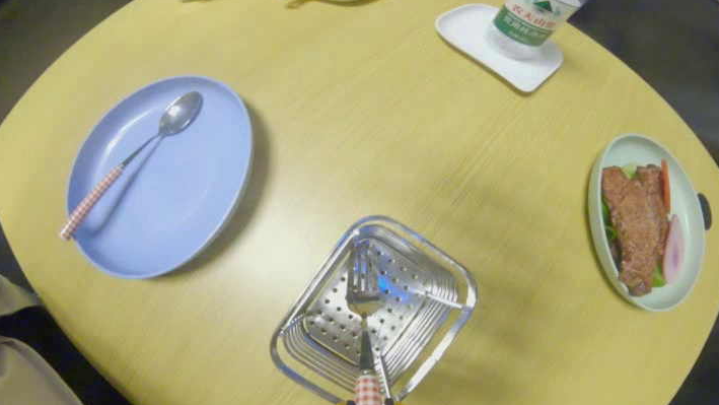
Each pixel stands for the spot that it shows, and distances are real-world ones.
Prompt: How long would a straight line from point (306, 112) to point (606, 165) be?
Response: The vector from point (306, 112) to point (606, 165) has a length of 31.7 cm.

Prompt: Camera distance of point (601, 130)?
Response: The distance between the lens and point (601, 130) is 31.1 cm.

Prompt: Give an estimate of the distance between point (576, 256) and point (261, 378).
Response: Measured in 3D, the distance from point (576, 256) to point (261, 378) is 33.1 cm.

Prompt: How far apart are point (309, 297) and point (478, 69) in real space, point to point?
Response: Point (309, 297) and point (478, 69) are 31.7 cm apart.

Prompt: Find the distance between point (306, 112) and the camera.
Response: The camera depth at point (306, 112) is 30.9 cm.

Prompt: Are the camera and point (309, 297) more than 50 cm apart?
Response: No

